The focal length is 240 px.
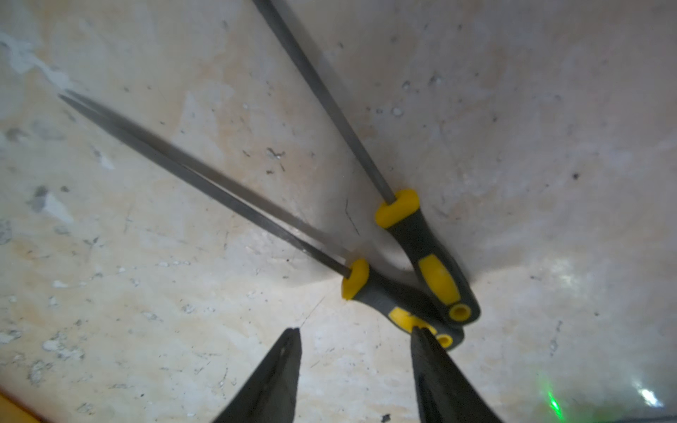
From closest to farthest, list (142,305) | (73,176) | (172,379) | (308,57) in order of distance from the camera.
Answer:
(308,57) → (73,176) → (142,305) → (172,379)

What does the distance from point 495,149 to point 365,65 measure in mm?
52

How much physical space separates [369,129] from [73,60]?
96mm

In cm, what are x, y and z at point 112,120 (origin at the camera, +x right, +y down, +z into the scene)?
(-8.1, -2.9, 8.2)

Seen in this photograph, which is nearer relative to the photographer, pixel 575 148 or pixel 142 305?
pixel 575 148

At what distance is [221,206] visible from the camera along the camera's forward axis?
0.314ft

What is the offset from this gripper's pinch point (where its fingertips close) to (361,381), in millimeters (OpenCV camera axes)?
(5, 49, 52)

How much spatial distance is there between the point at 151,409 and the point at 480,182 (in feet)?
0.83

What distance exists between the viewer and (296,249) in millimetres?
104

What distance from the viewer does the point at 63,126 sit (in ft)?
0.28

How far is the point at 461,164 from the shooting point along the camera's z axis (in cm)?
8.5

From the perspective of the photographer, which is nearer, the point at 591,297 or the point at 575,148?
the point at 575,148

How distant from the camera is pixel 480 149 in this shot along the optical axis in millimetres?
82

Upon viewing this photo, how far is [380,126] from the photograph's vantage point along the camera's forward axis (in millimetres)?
80

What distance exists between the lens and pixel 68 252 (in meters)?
0.11

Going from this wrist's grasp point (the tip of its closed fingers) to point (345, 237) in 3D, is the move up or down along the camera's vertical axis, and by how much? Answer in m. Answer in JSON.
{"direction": "up", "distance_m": 0.040}

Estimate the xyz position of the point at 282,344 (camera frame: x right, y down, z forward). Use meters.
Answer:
(-0.021, 0.043, 0.080)

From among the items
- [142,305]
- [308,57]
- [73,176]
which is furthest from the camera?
[142,305]

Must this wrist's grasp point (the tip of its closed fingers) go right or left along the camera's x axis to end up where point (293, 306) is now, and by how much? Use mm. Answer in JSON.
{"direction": "left", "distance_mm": 31}

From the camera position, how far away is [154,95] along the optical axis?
0.08 metres

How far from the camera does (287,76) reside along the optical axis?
7.4 centimetres

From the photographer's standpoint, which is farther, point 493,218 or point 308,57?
point 493,218

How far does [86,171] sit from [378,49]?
0.12m

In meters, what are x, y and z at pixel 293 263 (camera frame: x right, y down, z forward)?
(-0.023, 0.023, 0.107)

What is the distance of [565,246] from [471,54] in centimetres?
8.3

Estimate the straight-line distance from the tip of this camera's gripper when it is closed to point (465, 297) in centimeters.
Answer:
4.8

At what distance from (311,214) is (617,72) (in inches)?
4.18
